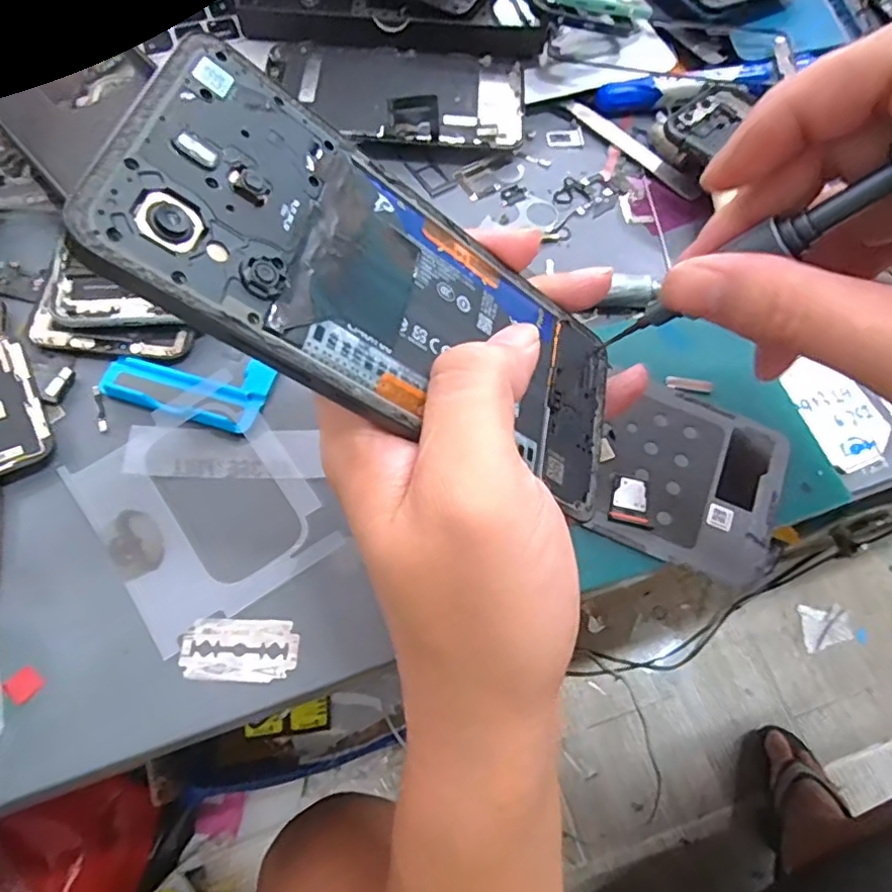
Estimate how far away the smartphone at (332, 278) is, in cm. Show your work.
Edges: (116, 127), (597, 456)
Actual span across the view ≈ 16.7 cm
Apparent span = √((597 - 116)² + (456 - 127)²) = 583 px
Focal length ≈ 610 px
Distance = focal length · actual span / apparent span = 610 · 16.7 / 583 = 17.5 cm
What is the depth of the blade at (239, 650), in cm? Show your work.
Edges: (179, 649), (298, 652)
Actual span across the view ≈ 4.4 cm
Apparent span = √((298 - 179)² + (652 - 649)²) = 119 px
Distance = focal length · actual span / apparent span = 610 · 4.4 / 119 = 22.6 cm
